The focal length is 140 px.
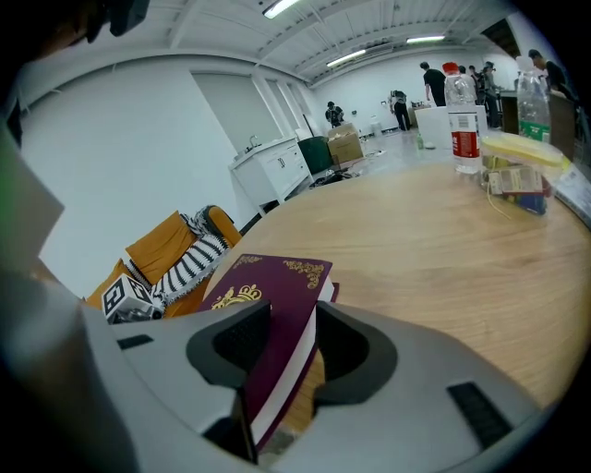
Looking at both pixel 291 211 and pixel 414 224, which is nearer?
pixel 414 224

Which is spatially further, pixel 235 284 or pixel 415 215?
pixel 415 215

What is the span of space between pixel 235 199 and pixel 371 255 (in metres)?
1.767

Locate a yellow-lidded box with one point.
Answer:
(518,166)

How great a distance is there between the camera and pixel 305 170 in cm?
211.7

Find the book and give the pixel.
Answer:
(268, 296)

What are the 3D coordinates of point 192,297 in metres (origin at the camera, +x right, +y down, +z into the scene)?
(-0.589, 0.373, 0.672)

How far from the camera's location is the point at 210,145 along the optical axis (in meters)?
1.365

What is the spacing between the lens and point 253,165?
1428 millimetres

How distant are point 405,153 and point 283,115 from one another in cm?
264.1

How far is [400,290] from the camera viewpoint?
115 millimetres

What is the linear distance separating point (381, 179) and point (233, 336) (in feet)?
1.330

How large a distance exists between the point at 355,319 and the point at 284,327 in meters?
0.057

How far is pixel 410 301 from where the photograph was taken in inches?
3.99

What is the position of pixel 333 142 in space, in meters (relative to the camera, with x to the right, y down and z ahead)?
(0.774, -1.742, 2.303)

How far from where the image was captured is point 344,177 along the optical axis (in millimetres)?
1449

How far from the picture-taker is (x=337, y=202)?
315 mm

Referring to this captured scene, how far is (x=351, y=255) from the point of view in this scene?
0.593 feet

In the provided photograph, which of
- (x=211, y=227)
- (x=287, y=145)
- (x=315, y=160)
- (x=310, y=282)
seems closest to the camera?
(x=310, y=282)
